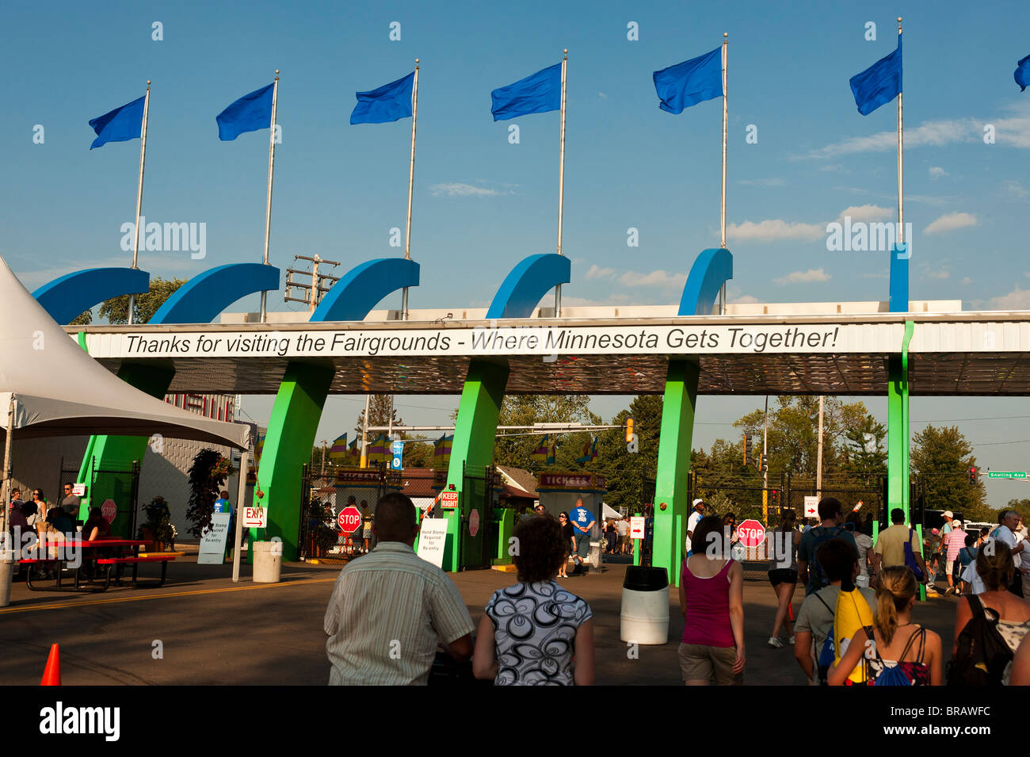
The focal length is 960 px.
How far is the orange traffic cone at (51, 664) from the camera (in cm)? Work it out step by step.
Opposite edges: (53, 643), (53, 685)
True size ≈ 27.6 cm
Size in the image = 685 − 643 = 42 px
Depth = focal length × true size ÷ size in the image = 960 × 27.6 ÷ 42 = 630.9 cm
